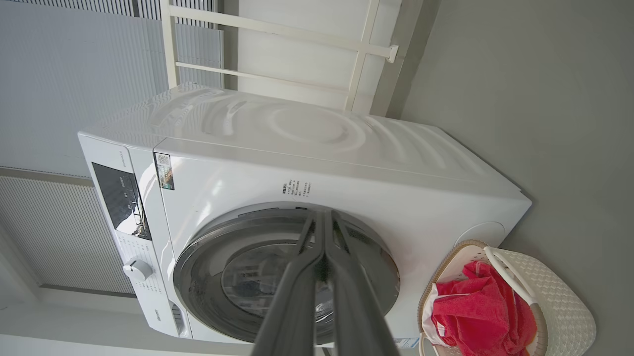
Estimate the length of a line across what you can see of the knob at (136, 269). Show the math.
True span ≈ 5.3 cm
Edge pixels: (128, 261), (146, 278)
Apparent span = sqrt((146 - 128)^2 + (278 - 261)^2) = 25 px
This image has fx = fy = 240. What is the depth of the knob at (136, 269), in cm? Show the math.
Distance from the camera = focal length * true span / apparent span = 240 * 5.3 / 25 = 50.9 cm
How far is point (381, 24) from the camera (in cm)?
115.1
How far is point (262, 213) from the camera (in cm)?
42.0
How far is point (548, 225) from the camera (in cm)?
44.2
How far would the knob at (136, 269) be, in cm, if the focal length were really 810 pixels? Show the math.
Distance from the camera = focal length * true span / apparent span = 810 * 5.3 / 25 = 171.7 cm
